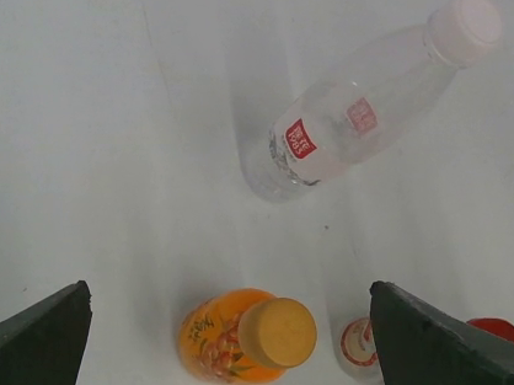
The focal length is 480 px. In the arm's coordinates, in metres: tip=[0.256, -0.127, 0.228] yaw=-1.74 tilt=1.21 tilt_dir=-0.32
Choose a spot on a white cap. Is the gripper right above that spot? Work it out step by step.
White cap: at (466, 28)
Spot straight below the gripper: (116, 345)
Offset right in the picture: about 0.123 m
Offset up in the picture: about 0.137 m
Picture right, in the arm's axes = (cos(yaw), sin(yaw)) = (cos(-1.74), sin(-1.74)) = (-0.168, -0.986)
Picture up, in the arm's axes = (-sin(yaw), cos(yaw)) = (0.986, -0.168)
Move = offset right * picture right + offset up * picture up = 0.123 * (-0.168, -0.986) + 0.137 * (0.986, -0.168) = (0.114, -0.144) m
New position = tip + move = (0.256, -0.127) + (0.114, -0.144) = (0.370, -0.271) m
Length of the move = sqrt(0.114^2 + (-0.144)^2) = 0.184 m
Lined up (within 0.02 m)? 0.184 >= 0.02, so no
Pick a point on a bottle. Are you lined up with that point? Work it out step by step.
Bottle: at (370, 100)
Spot straight below the gripper: (116, 345)
Offset right in the picture: about 0.115 m
Offset up in the picture: about 0.134 m
Picture right, in the arm's axes = (cos(yaw), sin(yaw)) = (cos(-1.74), sin(-1.74)) = (-0.168, -0.986)
Picture up, in the arm's axes = (-sin(yaw), cos(yaw)) = (0.986, -0.168)
Move = offset right * picture right + offset up * picture up = 0.115 * (-0.168, -0.986) + 0.134 * (0.986, -0.168) = (0.113, -0.136) m
New position = tip + move = (0.256, -0.127) + (0.113, -0.136) = (0.369, -0.263) m
Length of the move = sqrt(0.113^2 + (-0.136)^2) = 0.177 m
Lined up (within 0.02 m)? 0.177 >= 0.02, so no
